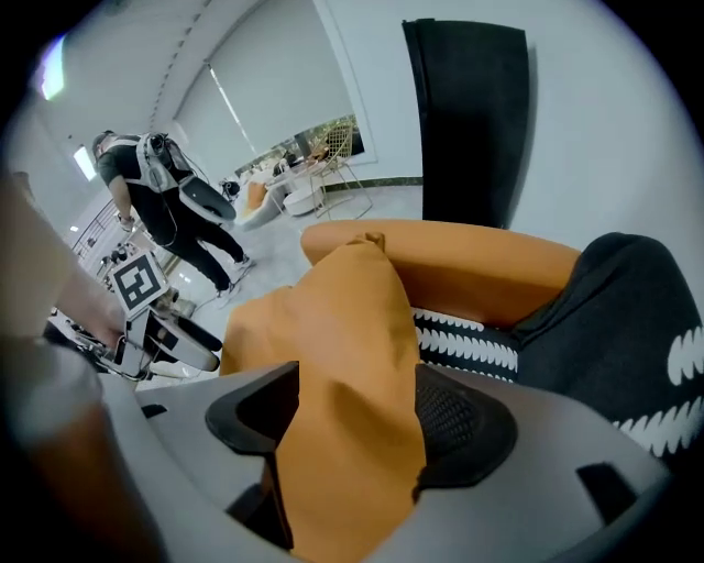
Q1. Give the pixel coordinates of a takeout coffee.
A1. This image doesn't seem to have a takeout coffee in it.

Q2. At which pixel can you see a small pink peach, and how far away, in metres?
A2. This image doesn't seem to have a small pink peach in it.

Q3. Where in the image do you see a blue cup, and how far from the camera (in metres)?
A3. I don't see any blue cup in this image.

Q4. Find a cushion. Give the pixel, then the depth in metres.
A4. <342, 364>, 0.15 metres

Q5. Which is farther out, the point at <301, 158> or the point at <398, 250>? Reply in plain English.
A5. The point at <301, 158> is farther.

